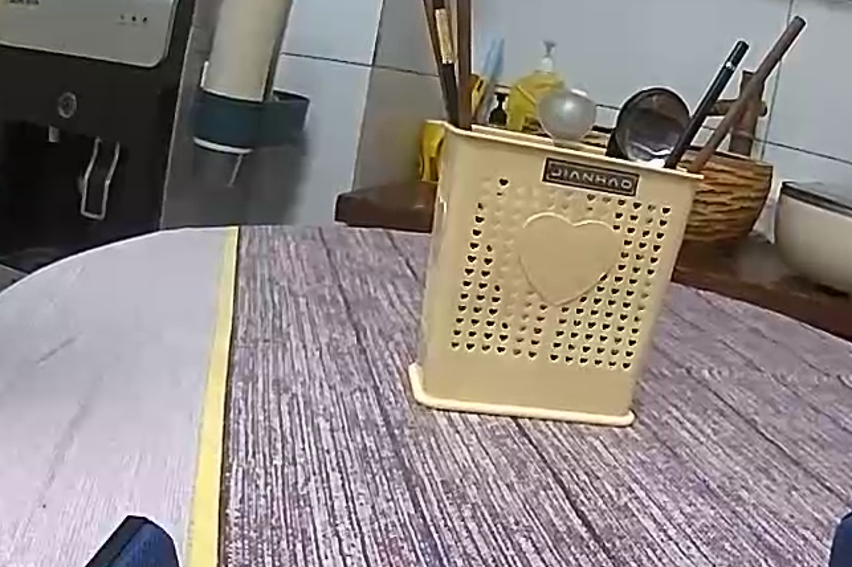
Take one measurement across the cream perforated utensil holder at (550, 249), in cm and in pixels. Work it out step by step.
Physical size ≈ 13.4 cm
Edge pixels: (428, 263), (663, 296)
Apparent size = √((663 - 428)² + (296 - 263)²) = 237 px
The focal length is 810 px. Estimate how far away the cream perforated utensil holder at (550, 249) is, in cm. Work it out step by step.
Depth = focal length × physical size / apparent size = 810 × 13.4 / 237 = 45.8 cm
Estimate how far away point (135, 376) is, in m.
0.400
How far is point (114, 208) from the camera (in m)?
0.951
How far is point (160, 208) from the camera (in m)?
0.949
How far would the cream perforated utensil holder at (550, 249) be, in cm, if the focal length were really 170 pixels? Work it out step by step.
Depth = focal length × physical size / apparent size = 170 × 13.4 / 237 = 9.6 cm
